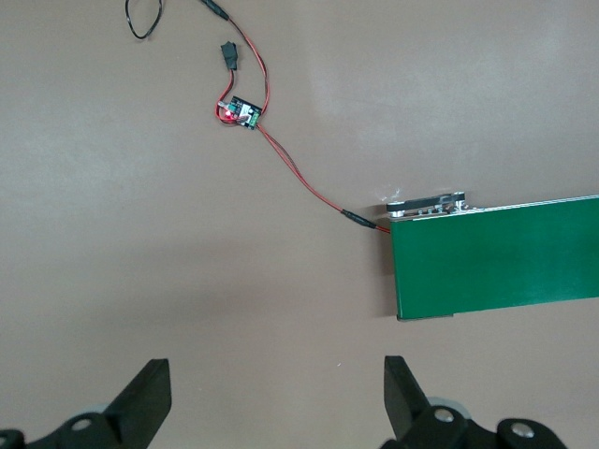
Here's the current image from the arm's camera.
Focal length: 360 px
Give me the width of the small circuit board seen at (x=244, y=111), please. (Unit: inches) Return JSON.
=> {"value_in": 1.3}
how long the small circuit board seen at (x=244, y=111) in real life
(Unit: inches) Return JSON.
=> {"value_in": 2.0}
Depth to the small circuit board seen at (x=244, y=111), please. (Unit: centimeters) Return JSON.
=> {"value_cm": 55.4}
